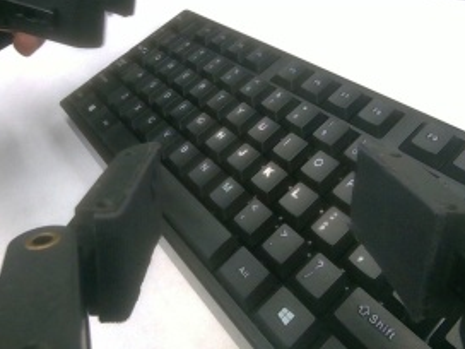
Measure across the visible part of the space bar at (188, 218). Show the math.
Real span ≈ 1.7 cm
Edges: (176, 231), (201, 206)
Span in the image = √((201 − 176)² + (231 − 206)²) = 35 px
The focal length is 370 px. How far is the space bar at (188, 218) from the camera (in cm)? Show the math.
Distance from the camera = focal length × real span ÷ span in the image = 370 × 1.7 ÷ 35 = 18.0 cm
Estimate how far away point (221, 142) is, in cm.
19.8
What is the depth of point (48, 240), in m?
0.068
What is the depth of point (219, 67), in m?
0.239
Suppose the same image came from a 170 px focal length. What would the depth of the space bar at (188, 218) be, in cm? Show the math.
Distance from the camera = focal length × real span ÷ span in the image = 170 × 1.7 ÷ 35 = 8.3 cm
